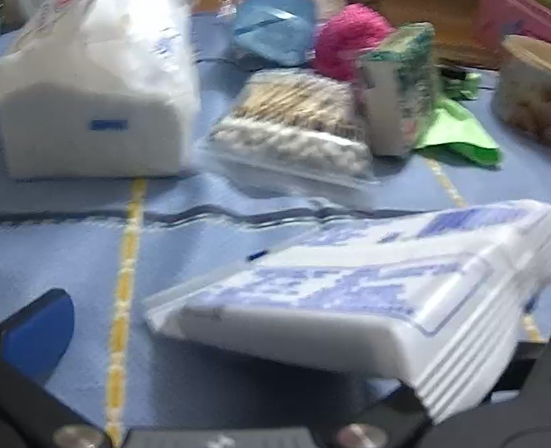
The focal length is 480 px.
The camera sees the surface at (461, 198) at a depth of 22.7 centimetres.
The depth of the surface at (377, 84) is 21.5 centimetres.
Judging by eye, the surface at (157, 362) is 14.3 centimetres from the camera.
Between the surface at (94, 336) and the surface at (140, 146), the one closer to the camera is the surface at (94, 336).
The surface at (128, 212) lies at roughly 18.7 centimetres from the camera.
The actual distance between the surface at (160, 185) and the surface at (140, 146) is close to 2.6 centimetres.
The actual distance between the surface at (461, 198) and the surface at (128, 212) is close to 15.7 centimetres.
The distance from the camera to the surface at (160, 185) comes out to 19.9 centimetres.
